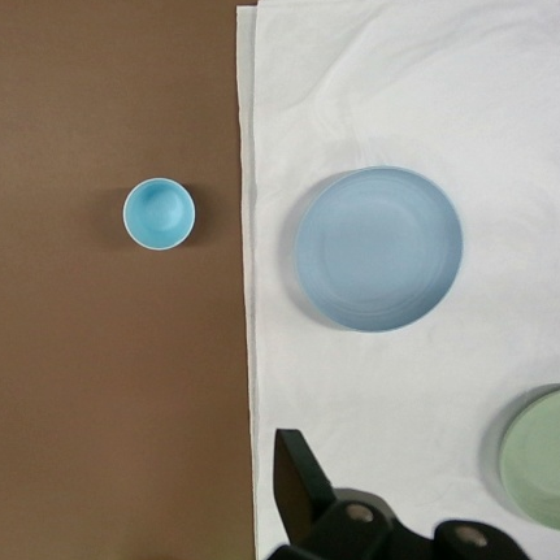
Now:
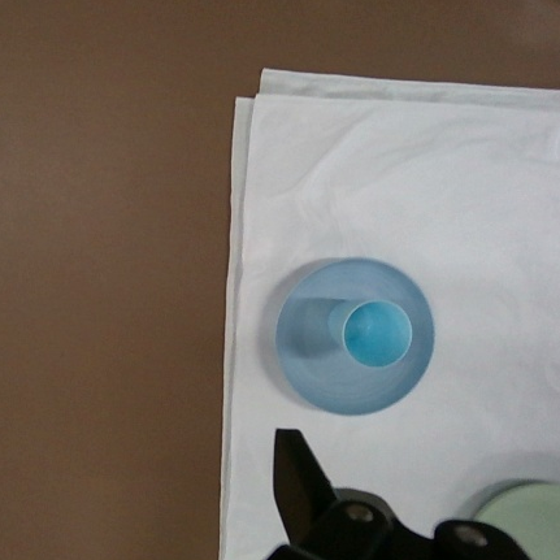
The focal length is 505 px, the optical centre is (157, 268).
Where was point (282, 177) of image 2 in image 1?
[292, 88]
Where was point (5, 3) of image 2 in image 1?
out of view
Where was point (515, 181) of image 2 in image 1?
[547, 68]
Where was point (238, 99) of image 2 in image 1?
[239, 8]
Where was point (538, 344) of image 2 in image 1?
out of view
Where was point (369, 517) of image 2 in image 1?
on the gripper
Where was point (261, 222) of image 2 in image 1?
[273, 139]
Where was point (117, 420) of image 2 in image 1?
[141, 354]
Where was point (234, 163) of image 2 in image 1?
[240, 78]
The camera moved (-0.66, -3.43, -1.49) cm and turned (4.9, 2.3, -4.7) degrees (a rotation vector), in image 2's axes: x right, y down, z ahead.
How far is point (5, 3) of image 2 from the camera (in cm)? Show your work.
Same point in image 1: out of view, so can't triangulate
Depth ≈ 61.4 cm
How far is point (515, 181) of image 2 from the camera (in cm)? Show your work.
Same point in image 1: (547, 68)
Lens distortion: small
With the camera's turn undone = (547, 68) rotated by (-4.9, -2.3, 4.7) degrees = (518, 151)
Shift in y = 151 - 181 = -30 px
Pixels from centre = 151 - 268 = -117 px
Depth = (focal length × move down - pixels from centre × move ahead) / shift = (505 × (-3.43) - (-117) × (-1.49)) / (-30) = (-1732.15 - 174.33) / (-30) = -1906.48 / (-30) = 63.5 cm
